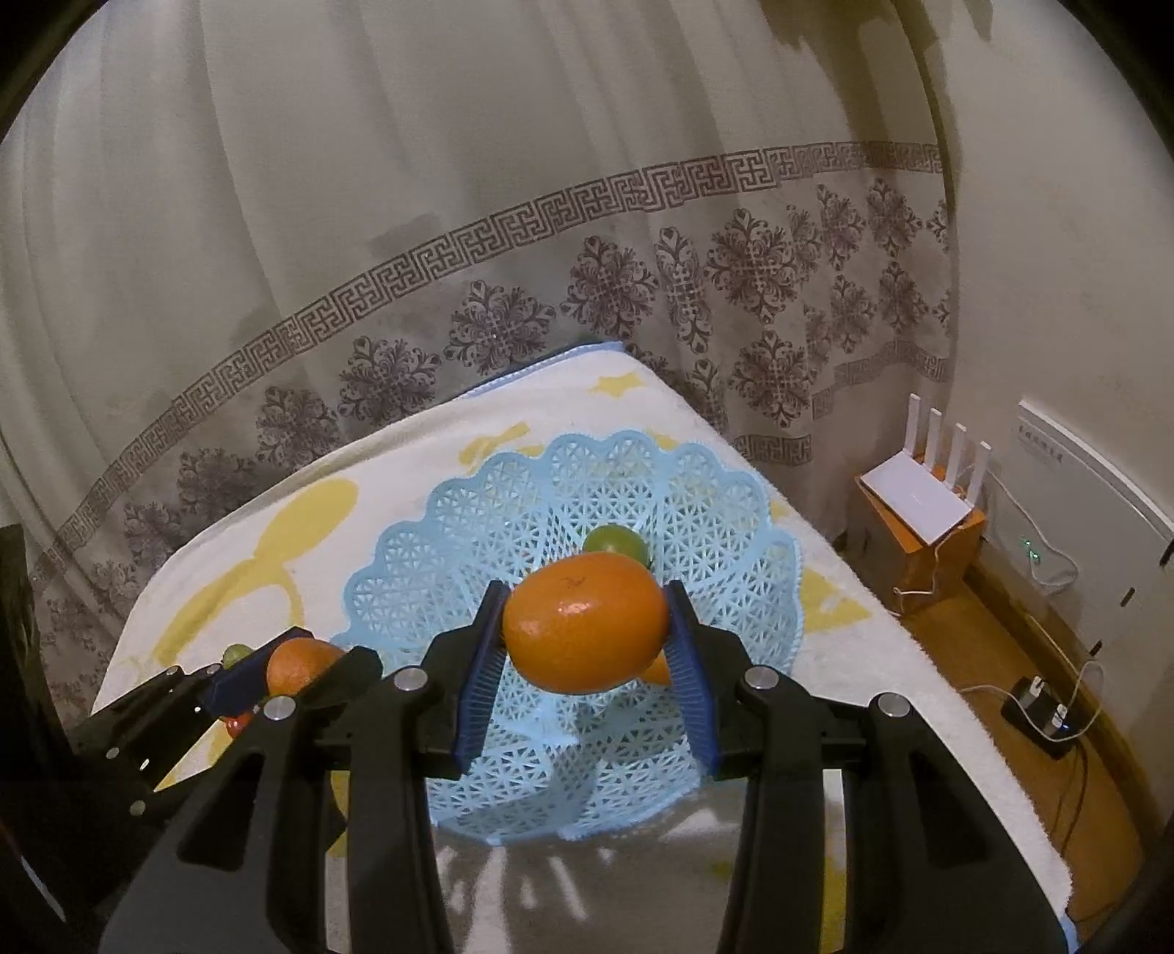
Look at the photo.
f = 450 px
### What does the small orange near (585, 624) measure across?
4.0 cm

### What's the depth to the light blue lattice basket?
15.8 cm

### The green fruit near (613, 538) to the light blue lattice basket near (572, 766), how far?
11.1 cm

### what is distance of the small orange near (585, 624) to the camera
9.8 cm

